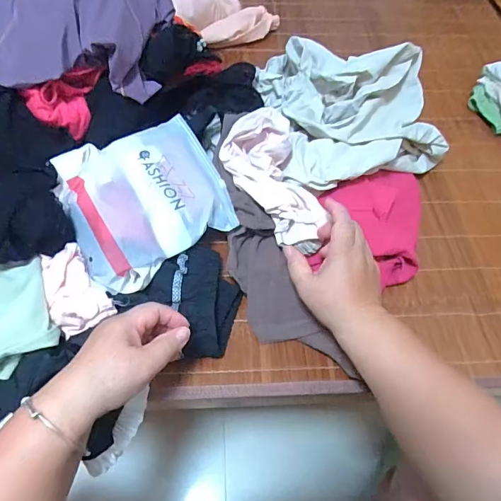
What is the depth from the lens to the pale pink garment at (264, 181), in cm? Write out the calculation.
Edges: (246, 114), (304, 254)
True span across the view ≈ 18.6 cm
Apparent span = sqrt((304 - 246)^2 + (254 - 114)^2) = 152 px
Focal length ≈ 400 px
Depth = focal length * true span / apparent span = 400 * 18.6 / 152 = 48.9 cm
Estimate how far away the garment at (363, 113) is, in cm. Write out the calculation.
Edges: (255, 86), (423, 87)
True span across the view ≈ 25.5 cm
Apparent span = sqrt((423 - 255)^2 + (87 - 86)^2) = 168 px
Depth = focal length * true span / apparent span = 400 * 25.5 / 168 = 60.7 cm
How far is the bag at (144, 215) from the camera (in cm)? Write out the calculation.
Edges: (77, 244), (224, 181)
True span across the view ≈ 19.8 cm
Apparent span = sqrt((224 - 77)^2 + (244 - 181)^2) = 160 px
Depth = focal length * true span / apparent span = 400 * 19.8 / 160 = 49.5 cm
